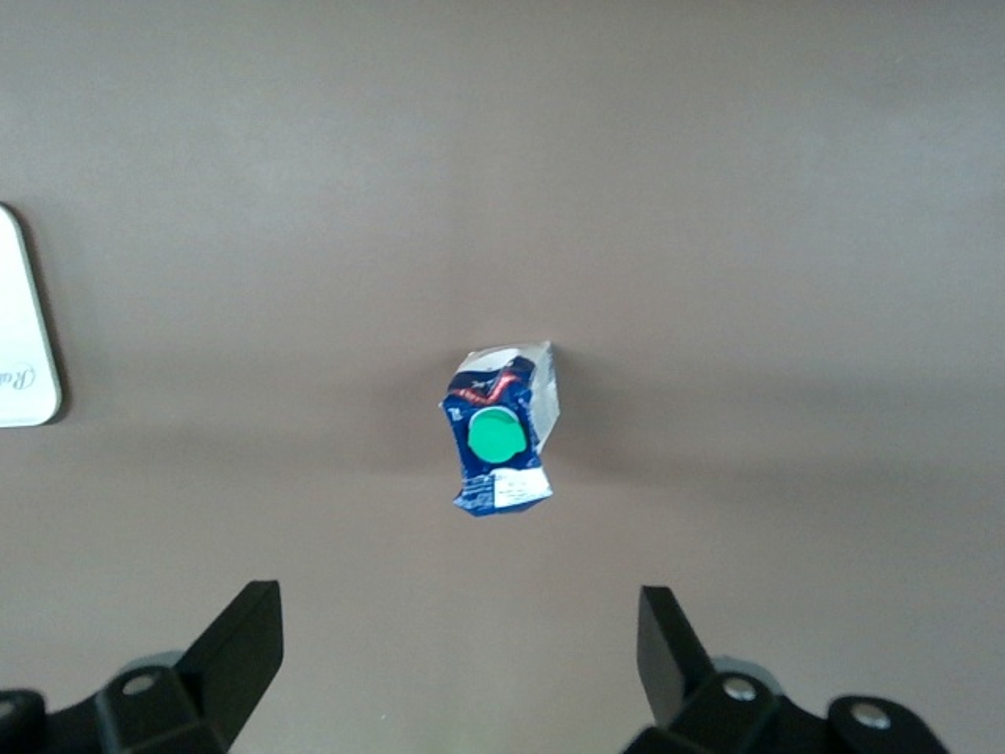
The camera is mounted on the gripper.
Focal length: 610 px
Do you know how wide the green cap is?
3.7 cm
Give me the depth of the green cap.
38.6 cm
